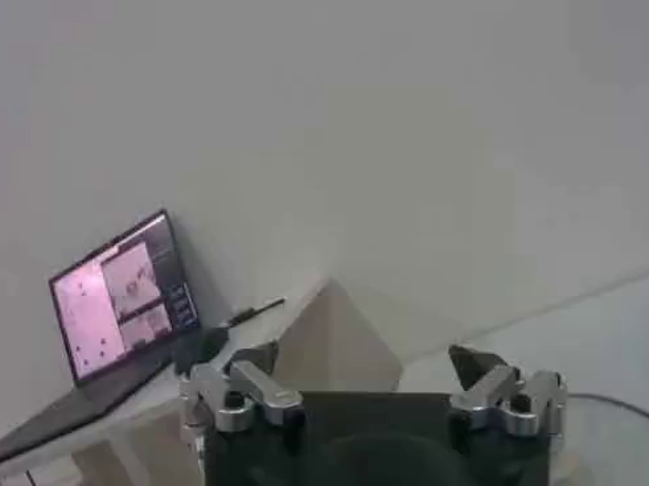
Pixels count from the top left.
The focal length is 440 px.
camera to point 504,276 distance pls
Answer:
67.5cm
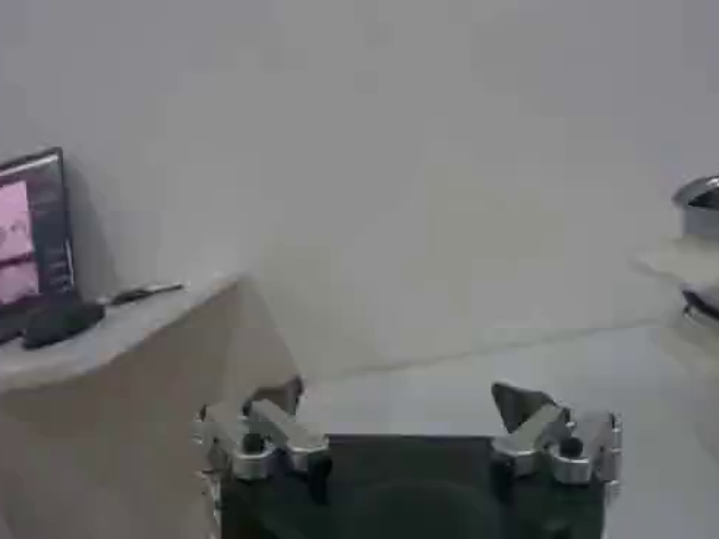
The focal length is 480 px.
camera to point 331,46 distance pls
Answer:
64.4cm
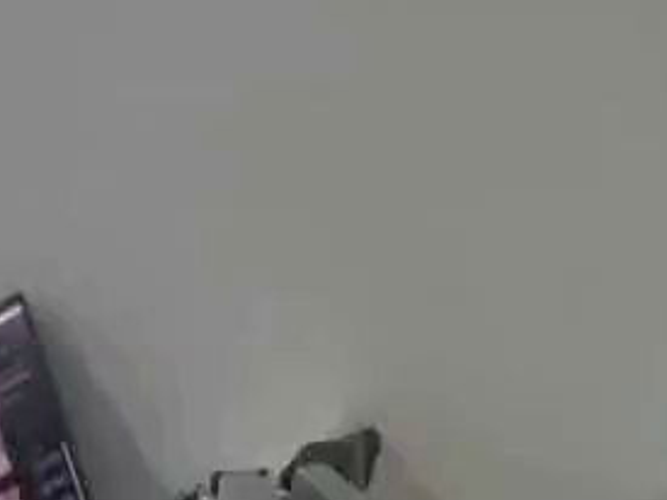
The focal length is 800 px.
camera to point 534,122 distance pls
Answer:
64.1cm
